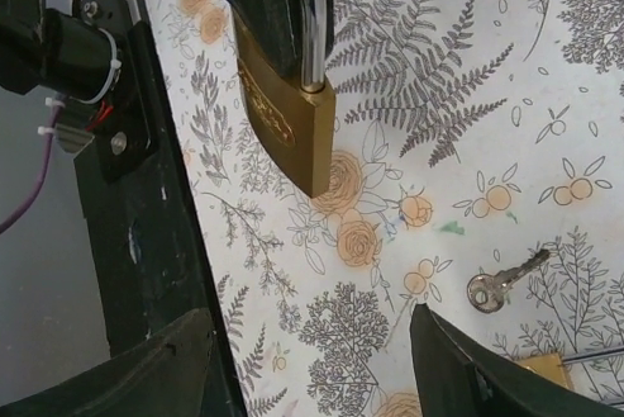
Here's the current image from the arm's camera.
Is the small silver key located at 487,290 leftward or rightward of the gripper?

right

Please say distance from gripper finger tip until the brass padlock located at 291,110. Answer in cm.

7.3

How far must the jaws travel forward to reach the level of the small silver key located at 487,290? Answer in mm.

63

